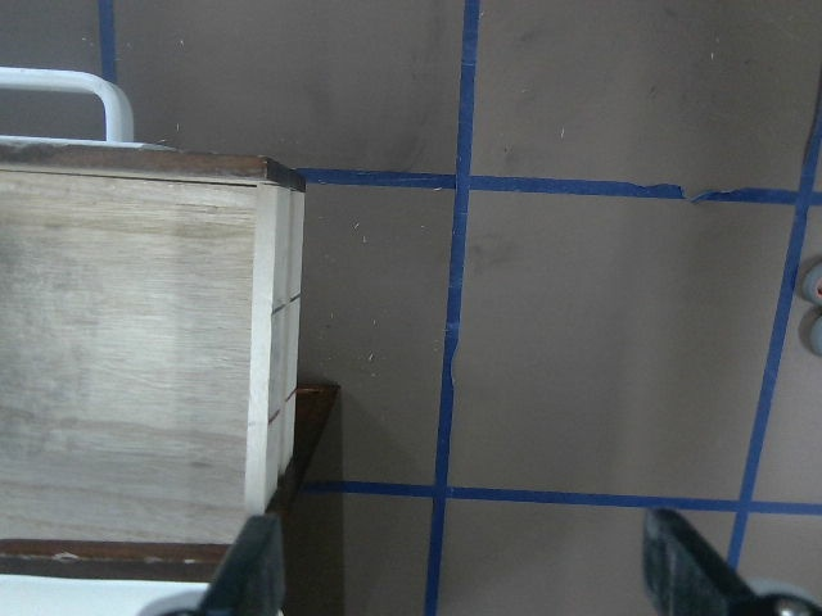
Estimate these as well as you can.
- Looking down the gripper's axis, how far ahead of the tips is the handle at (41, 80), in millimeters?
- 117 mm.
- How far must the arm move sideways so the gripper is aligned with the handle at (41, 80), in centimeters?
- 17.8 cm left.
